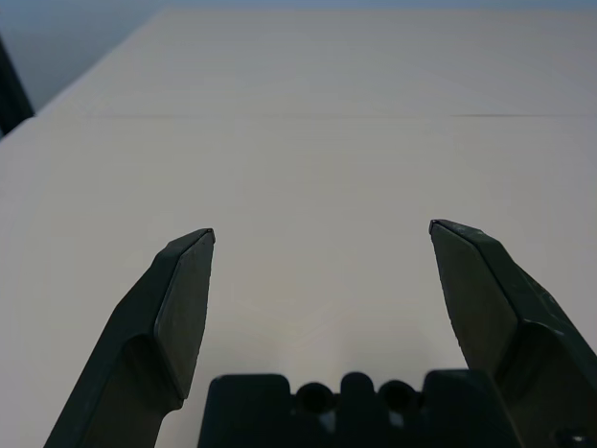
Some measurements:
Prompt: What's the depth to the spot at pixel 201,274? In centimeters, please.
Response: 11.1

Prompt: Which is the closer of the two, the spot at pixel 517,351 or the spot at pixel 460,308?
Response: spot at pixel 517,351

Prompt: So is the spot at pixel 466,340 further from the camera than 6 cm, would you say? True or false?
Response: true

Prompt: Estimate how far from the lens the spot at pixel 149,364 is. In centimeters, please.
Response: 8.0

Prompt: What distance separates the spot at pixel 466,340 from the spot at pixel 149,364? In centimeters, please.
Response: 7.7

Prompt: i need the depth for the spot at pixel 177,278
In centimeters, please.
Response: 9.2

